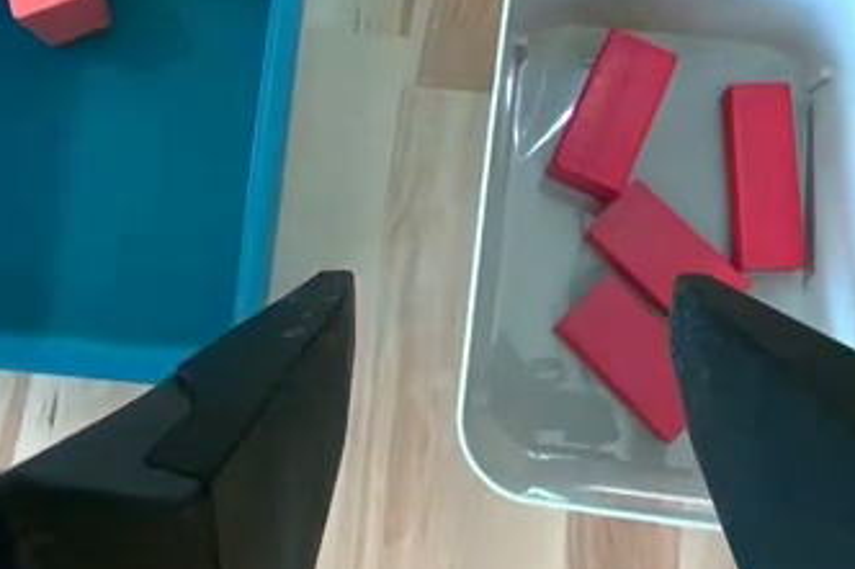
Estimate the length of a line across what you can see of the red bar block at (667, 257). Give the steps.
Actual size ≈ 3.1 cm
Endpoints: (639, 288), (694, 229)
Size in the image = √((694 − 639)² + (288 − 229)²) = 81 px
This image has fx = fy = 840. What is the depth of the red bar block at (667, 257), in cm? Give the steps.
Distance from the camera = focal length × actual size ÷ size in the image = 840 × 3.1 ÷ 81 = 32.1 cm
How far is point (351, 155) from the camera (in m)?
0.355
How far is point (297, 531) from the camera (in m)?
0.081
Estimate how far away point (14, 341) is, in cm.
33.9
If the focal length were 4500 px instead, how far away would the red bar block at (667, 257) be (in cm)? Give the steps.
Distance from the camera = focal length × actual size ÷ size in the image = 4500 × 3.1 ÷ 81 = 172.2 cm
